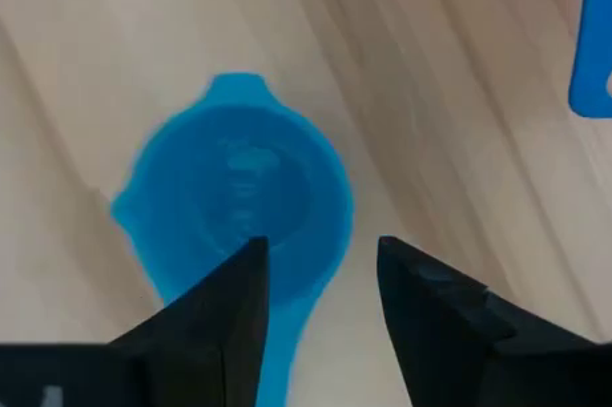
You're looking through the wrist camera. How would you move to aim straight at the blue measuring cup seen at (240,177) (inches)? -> 1.1 inches left, 0.2 inches up
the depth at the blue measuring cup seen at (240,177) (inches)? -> 5.8 inches
